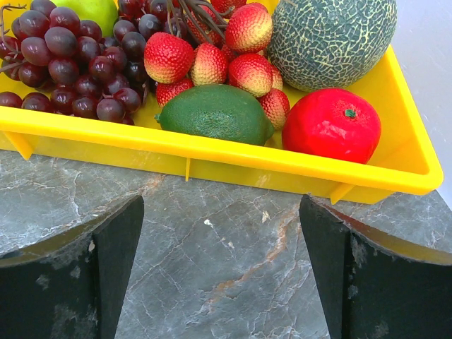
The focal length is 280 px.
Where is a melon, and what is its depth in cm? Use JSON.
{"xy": [327, 42], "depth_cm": 23.0}
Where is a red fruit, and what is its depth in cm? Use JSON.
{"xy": [168, 54], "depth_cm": 21.1}
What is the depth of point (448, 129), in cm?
31.5
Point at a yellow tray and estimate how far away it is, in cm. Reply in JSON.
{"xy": [404, 165], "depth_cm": 22.2}
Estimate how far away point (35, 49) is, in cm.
20.1
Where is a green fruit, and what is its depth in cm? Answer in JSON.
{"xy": [215, 111], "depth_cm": 19.9}
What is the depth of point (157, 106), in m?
0.262
